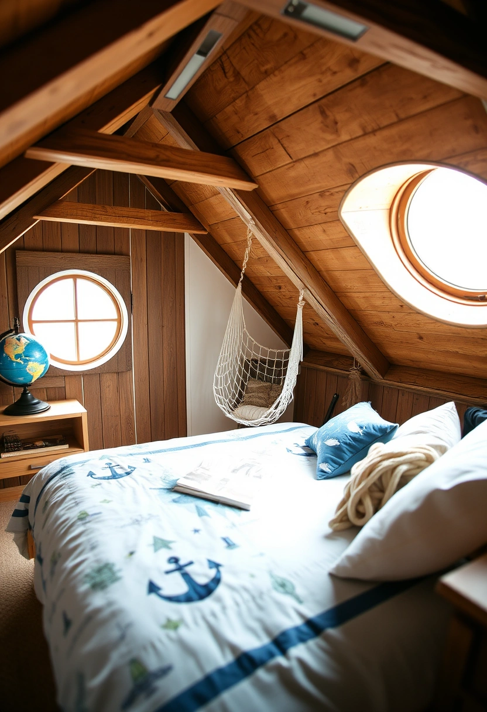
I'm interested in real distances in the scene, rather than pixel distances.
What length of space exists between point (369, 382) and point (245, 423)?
0.90 metres

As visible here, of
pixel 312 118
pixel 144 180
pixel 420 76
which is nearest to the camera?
pixel 420 76

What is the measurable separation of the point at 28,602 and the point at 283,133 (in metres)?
2.27

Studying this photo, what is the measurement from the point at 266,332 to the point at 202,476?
7.07 ft

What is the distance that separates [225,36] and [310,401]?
8.55 ft

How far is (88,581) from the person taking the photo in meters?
1.11

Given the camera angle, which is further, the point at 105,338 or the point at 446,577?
the point at 105,338

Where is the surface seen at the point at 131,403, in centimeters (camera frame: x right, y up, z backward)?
(-86, -36, -325)

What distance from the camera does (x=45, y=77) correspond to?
0.77 meters

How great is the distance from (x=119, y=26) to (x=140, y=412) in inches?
109

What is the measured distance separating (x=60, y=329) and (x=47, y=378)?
1.33 ft

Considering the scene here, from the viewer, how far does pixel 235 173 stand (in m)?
2.09

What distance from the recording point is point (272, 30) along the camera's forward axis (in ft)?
4.62

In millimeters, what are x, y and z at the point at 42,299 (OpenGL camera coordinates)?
(-1481, 416, -3125)

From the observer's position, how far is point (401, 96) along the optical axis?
1350 mm

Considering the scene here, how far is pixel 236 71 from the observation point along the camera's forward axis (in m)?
1.66

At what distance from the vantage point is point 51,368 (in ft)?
9.55

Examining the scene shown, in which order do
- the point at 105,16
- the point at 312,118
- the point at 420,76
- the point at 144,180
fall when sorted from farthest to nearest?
the point at 144,180, the point at 312,118, the point at 420,76, the point at 105,16

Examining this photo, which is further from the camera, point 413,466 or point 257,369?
point 257,369

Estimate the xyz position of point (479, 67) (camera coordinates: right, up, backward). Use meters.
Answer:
(0.58, 0.71, -1.05)

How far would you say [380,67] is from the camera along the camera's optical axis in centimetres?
132

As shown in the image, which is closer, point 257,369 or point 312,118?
point 312,118

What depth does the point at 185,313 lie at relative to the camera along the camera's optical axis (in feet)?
11.1
